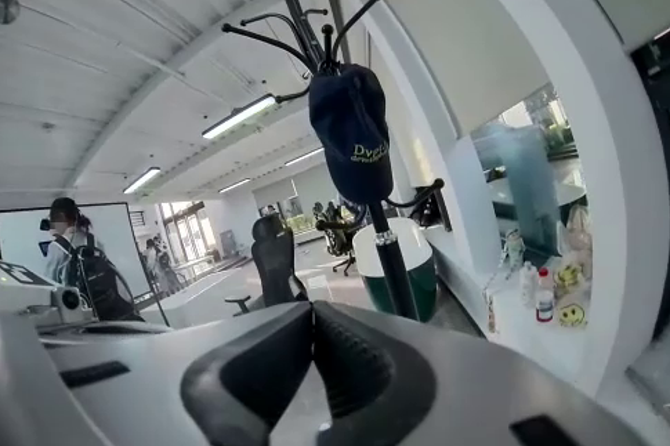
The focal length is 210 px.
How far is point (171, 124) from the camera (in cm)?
270.2
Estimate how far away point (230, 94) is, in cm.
262.5
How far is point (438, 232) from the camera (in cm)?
200.8
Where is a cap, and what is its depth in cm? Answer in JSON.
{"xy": [347, 104], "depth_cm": 30.7}
